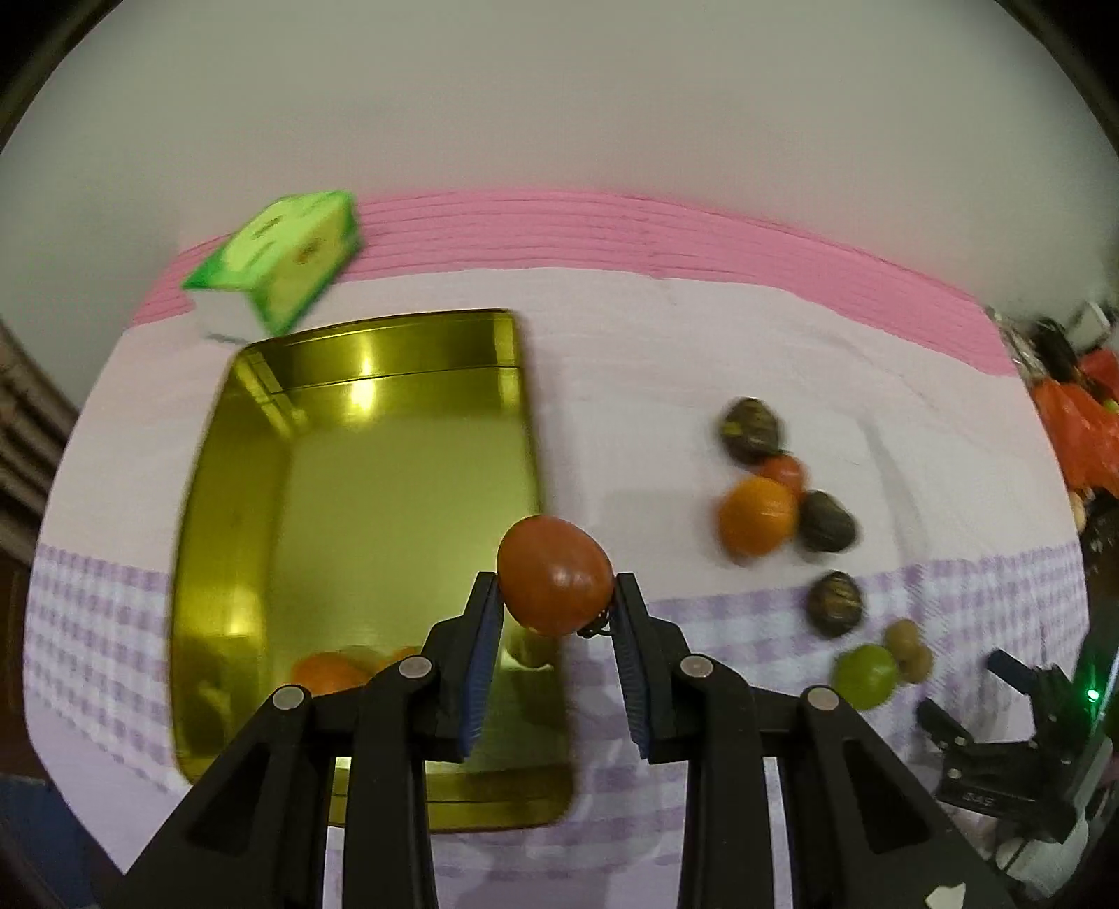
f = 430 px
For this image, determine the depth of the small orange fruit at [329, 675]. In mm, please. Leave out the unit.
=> 145
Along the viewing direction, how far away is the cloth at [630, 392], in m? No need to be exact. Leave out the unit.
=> 0.26
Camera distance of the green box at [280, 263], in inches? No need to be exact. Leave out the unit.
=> 9
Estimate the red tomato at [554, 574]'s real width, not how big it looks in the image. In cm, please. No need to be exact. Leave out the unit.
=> 3
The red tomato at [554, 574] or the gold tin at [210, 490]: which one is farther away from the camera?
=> gold tin
